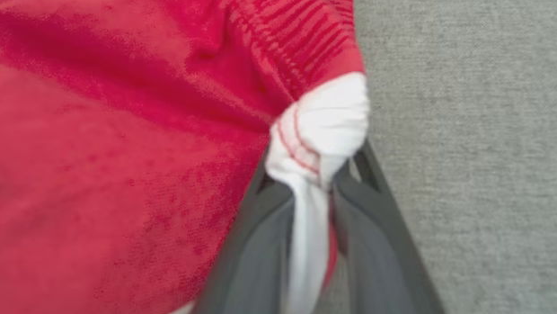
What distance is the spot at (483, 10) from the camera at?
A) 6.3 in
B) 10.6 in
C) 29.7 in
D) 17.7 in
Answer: A
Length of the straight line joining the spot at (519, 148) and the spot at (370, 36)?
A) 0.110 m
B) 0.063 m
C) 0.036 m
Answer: B
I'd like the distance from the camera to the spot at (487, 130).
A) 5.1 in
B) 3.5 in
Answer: A
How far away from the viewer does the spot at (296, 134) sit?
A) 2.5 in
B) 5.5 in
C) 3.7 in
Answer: C
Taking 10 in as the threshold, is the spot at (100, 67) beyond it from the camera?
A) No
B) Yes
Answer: A
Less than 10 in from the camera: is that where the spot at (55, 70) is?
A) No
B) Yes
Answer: B
